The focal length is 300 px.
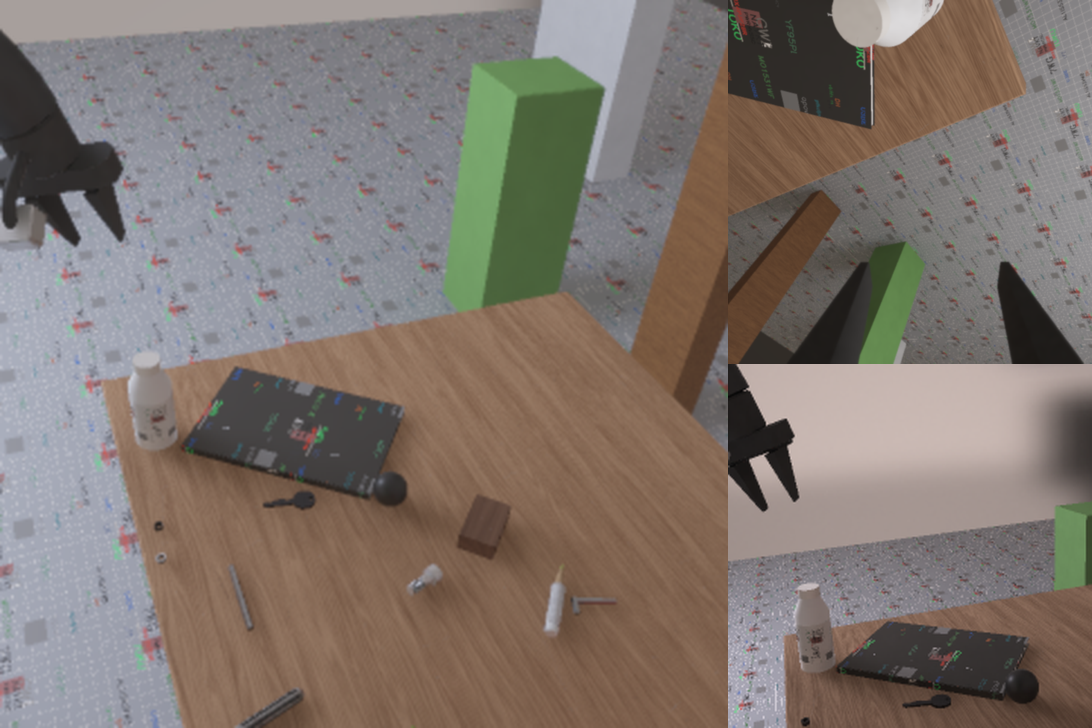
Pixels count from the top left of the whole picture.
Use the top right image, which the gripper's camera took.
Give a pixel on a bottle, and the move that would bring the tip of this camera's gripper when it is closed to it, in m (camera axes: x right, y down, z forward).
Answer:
(881, 20), offset (-0.026, -0.127, 0.040)

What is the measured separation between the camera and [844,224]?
2.154 m

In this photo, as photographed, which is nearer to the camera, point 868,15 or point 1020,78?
point 868,15

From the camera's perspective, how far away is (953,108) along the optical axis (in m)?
0.313

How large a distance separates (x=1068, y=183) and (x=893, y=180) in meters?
0.925

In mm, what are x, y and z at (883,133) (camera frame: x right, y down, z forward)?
(-31, -58, 362)

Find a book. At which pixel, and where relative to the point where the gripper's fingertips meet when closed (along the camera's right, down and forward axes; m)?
[782,57], offset (-0.144, -0.171, 0.202)

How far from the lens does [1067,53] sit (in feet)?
3.451

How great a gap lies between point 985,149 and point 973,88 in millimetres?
1162

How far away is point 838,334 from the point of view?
0.284 ft

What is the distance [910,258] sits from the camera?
205.0 centimetres

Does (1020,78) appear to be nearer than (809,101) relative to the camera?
Yes

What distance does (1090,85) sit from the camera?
1091mm

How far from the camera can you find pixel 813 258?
2.607 m

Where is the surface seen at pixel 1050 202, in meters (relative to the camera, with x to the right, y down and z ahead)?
(0.728, 0.108, 1.491)

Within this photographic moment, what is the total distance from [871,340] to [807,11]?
5.452 feet

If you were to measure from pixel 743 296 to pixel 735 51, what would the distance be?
143.2 centimetres

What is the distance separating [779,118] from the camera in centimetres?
39.8
